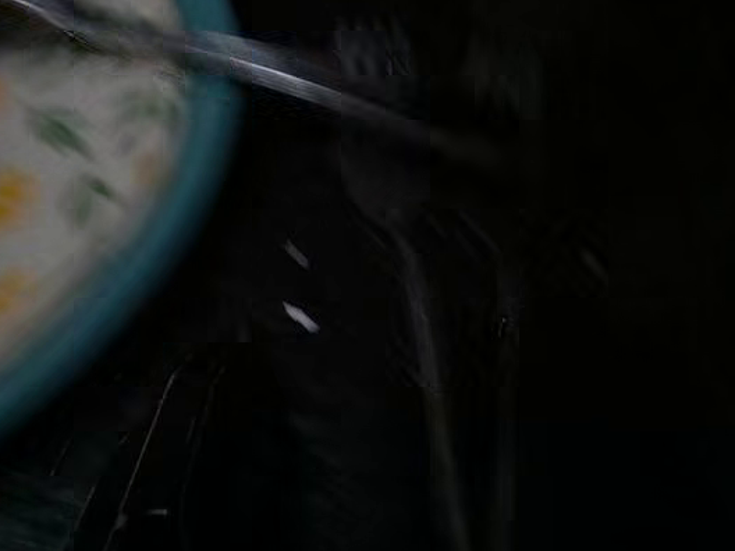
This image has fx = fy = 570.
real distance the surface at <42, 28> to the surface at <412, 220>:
96 millimeters.
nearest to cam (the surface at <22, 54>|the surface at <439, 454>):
The surface at <439, 454>.
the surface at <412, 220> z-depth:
115 millimeters.
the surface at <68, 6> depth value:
124 millimeters.
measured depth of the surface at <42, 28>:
125 millimeters.
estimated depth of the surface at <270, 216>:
116 millimeters.
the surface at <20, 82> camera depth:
121 millimeters.
